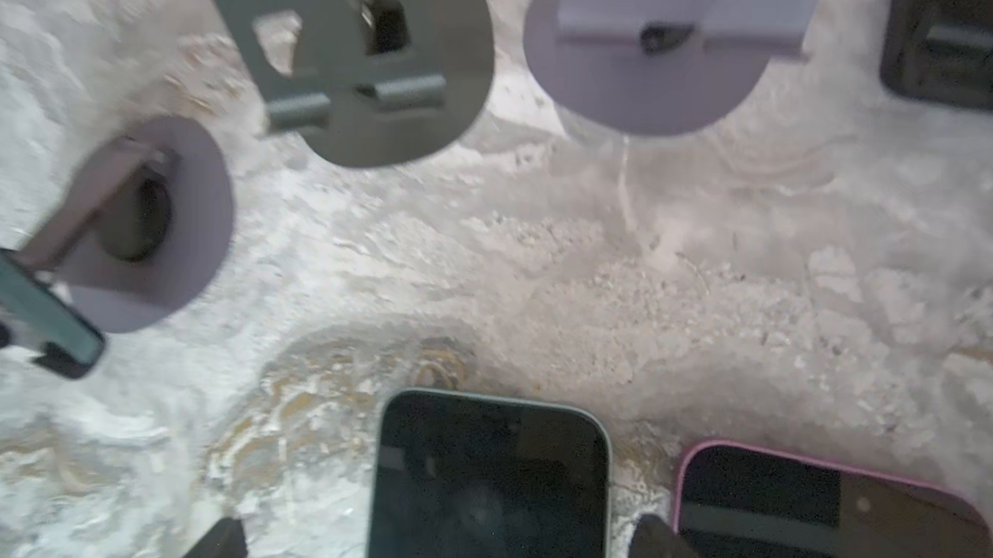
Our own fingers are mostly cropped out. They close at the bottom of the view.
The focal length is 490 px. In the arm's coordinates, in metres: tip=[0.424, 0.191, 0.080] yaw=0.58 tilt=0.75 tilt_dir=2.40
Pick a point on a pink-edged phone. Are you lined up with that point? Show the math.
Pink-edged phone: pixel (854, 554)
Where the gripper would land, going straight down: (487, 495)
Offset right in the image ≈ 0.096 m
Offset up in the image ≈ -0.010 m
Image right, in the arm's axes = (cos(yaw), sin(yaw)) = (cos(0.58), sin(0.58)) = (0.836, 0.548)
Image up, in the arm's axes = (-sin(yaw), cos(yaw)) = (-0.548, 0.836)
Move = offset right × image right + offset up × image up = 0.096 × (0.836, 0.548) + (-0.010) × (-0.548, 0.836) = (0.086, 0.044) m
New position = tip + move = (0.424, 0.191) + (0.086, 0.044) = (0.510, 0.235) m
Length of the move = √(0.086² + 0.044²) = 0.097 m
Lined up (within 0.02 m)? 0.097 ≥ 0.02, so no
